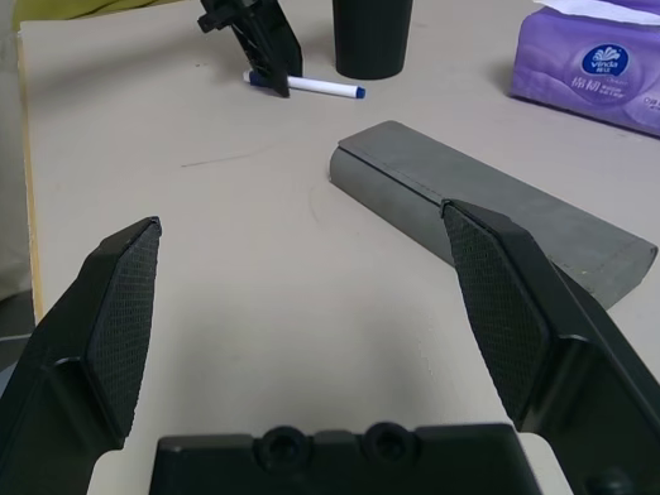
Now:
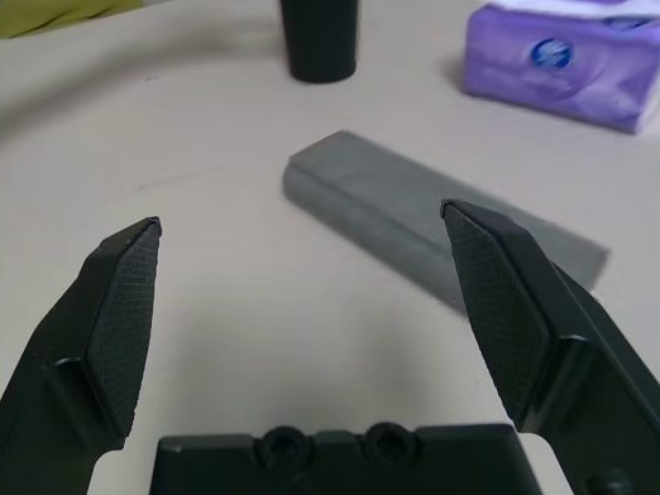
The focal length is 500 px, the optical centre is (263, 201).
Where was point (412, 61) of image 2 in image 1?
[460, 64]
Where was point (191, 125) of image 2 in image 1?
[239, 110]
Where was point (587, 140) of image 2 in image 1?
[636, 149]
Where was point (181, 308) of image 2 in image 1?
[226, 275]
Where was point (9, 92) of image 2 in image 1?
[63, 69]
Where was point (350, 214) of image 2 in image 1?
[396, 198]
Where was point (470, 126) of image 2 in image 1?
[517, 129]
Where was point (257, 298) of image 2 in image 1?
[300, 271]
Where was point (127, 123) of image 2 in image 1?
[176, 104]
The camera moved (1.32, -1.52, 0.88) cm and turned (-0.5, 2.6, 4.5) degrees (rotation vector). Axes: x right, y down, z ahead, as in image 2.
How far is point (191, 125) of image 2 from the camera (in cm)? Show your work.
Same point in image 1: (239, 110)
Lens distortion: small
Without the rotation = (239, 110) rotated by (0.5, -2.6, -4.5) degrees = (209, 108)
Shift in x = 209 - 191 = 18 px
Pixels from centre = 209 - 263 = -54 px
Depth = (focal length · move right - pixels from centre · move ahead) / shift = (500 · 1.32 - (-54) · 0.88) / 18 = (660 - (-47.52)) / 18 = 707.52 / 18 = 39.3 cm
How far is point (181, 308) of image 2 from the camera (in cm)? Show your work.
Same point in image 1: (226, 275)
Lens distortion: small
Without the rotation = (226, 275) rotated by (0.5, -2.6, -4.5) degrees = (209, 274)
Shift in y = 274 - 308 = -34 px
Pixels from centre = 274 - 201 = 73 px
Depth = (focal length · move down - pixels from centre · move ahead) / shift = (500 · (-1.52) - 73 · 0.88) / (-34) = (-760 - 64.24) / (-34) = -824.24 / (-34) = 24.2 cm
